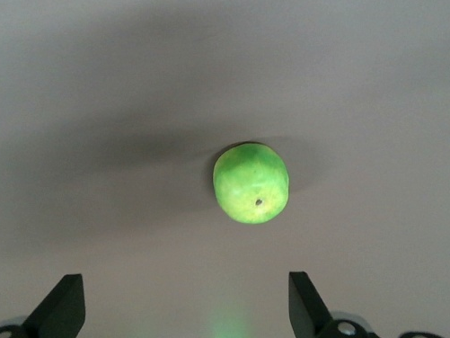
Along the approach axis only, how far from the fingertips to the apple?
17.5 cm

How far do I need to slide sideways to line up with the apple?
5.3 cm right

